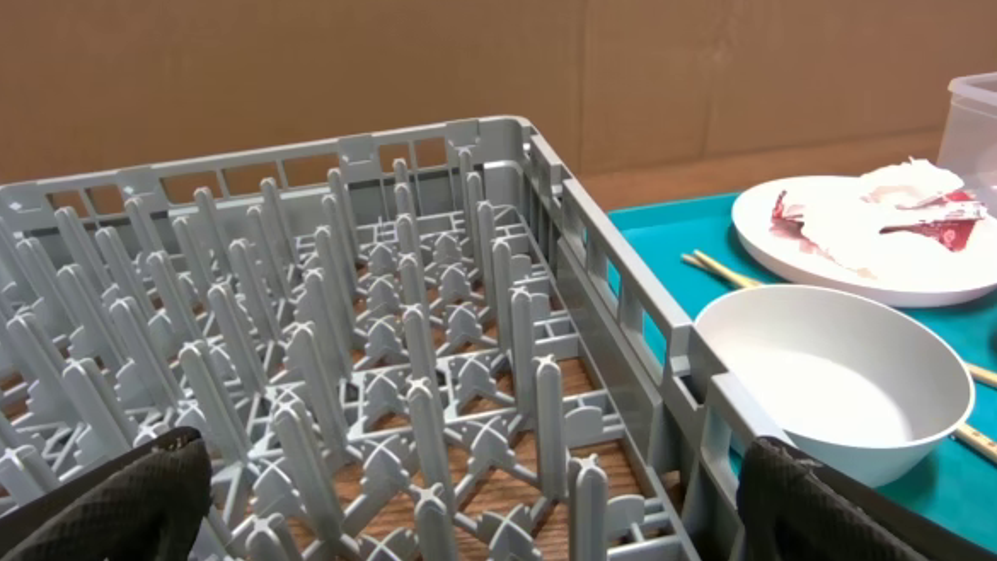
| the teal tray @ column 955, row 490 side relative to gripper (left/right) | right |
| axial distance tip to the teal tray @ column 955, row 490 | 4 in |
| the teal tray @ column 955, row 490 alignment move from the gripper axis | 9 in to the right and 5 in down |
